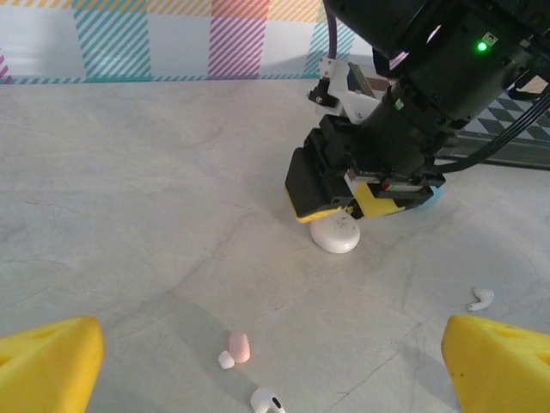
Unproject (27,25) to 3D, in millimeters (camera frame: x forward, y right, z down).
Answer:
(406, -295, -221)

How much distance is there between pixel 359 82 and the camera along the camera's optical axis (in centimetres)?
51.2

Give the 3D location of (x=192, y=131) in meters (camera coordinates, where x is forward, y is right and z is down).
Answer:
(0.420, -0.096, -0.095)

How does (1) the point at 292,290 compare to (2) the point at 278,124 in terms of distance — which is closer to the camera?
(1) the point at 292,290

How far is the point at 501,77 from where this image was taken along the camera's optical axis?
0.620ft

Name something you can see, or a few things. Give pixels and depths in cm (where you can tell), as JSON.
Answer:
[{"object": "pink earbud", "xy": [239, 347], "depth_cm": 24.1}, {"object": "white earbud", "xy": [266, 401]}]

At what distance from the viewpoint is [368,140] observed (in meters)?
0.251

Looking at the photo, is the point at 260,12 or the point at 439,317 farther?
the point at 260,12

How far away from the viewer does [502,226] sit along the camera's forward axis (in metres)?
0.408

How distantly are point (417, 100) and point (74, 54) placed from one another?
444 millimetres

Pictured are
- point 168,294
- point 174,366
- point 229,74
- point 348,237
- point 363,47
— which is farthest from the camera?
point 363,47

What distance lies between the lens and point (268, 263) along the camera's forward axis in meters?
0.308

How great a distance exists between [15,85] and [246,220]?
0.347 metres

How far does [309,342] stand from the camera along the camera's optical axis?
0.265 metres

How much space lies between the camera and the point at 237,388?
233 mm

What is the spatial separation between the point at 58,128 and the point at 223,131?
18.8cm

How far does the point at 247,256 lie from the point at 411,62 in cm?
20.1

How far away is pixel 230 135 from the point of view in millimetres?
429
